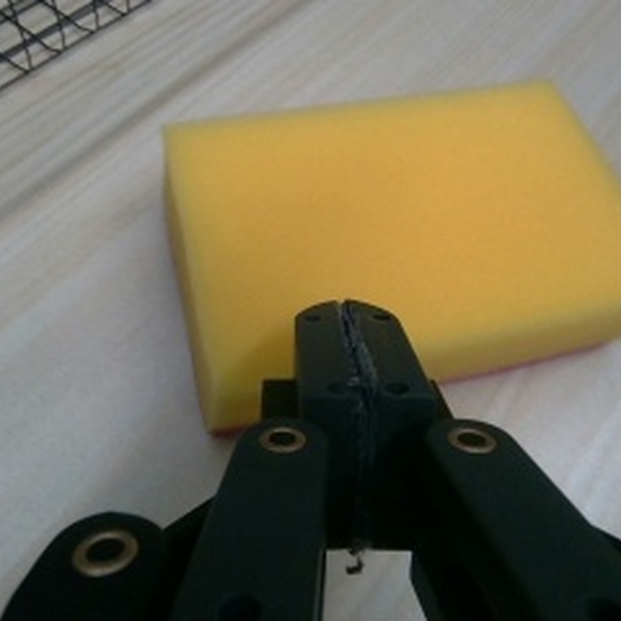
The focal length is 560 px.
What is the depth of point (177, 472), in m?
0.13
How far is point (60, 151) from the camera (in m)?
0.16
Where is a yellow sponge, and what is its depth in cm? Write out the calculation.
Position in the image: (438, 208)
Endpoints: (393, 102), (448, 376)
Span in pixels = √((448 − 393)² + (376 − 102)²) = 279 px
True span ≈ 7.2 cm
Depth = focal length × true span / span in pixels = 560 × 7.2 / 279 = 14.5 cm
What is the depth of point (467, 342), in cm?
12.4
